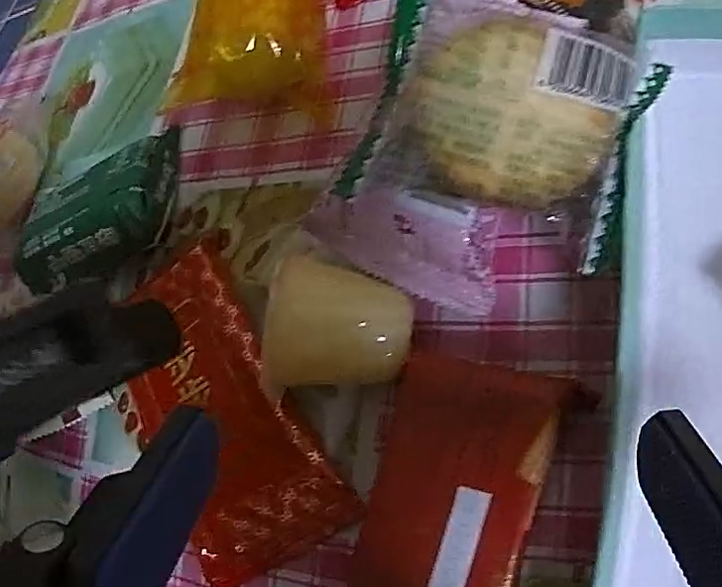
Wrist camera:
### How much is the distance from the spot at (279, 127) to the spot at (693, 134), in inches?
6.0 inches.

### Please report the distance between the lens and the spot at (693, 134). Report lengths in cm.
16.1 centimetres.

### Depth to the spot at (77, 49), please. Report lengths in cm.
32.4 centimetres.

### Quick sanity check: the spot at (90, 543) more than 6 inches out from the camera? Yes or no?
No.

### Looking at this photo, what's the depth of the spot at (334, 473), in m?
0.175 metres.

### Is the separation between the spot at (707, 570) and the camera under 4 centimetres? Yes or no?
No.

